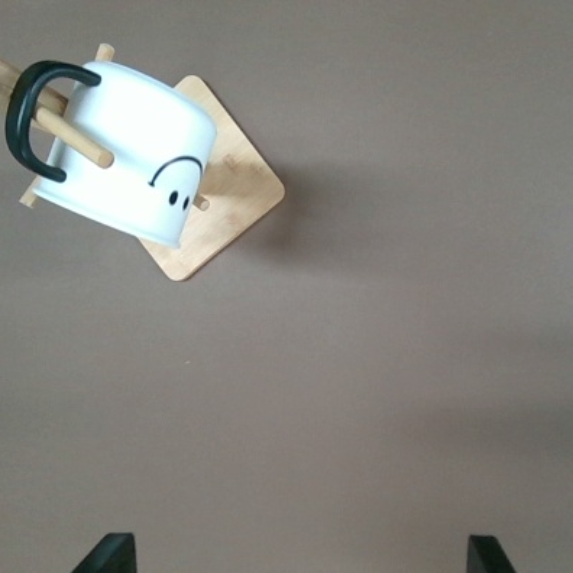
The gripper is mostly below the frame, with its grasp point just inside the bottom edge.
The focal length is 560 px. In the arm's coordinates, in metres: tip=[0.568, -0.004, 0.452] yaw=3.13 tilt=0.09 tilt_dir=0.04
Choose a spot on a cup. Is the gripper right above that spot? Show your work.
Cup: pixel (122, 159)
Where the gripper would land: (365, 370)
Offset right in the image: about -0.119 m
Offset up in the image: about 0.156 m
Image right, in the arm's axes = (cos(yaw), sin(yaw)) = (cos(3.13), sin(3.13)) = (-1.000, 0.012)
Image up, in the arm's axes = (-sin(yaw), cos(yaw)) = (-0.012, -1.000)
Move = offset right * image right + offset up * image up = -0.119 * (-1.000, 0.012) + 0.156 * (-0.012, -1.000) = (0.117, -0.157) m
Goal = tip + move = (0.568, -0.004) + (0.117, -0.157) = (0.685, -0.161) m
Distance to move = sqrt(0.117^2 + (-0.157)^2) = 0.196 m
Lined up (within 0.02 m)? 0.196 >= 0.02, so no
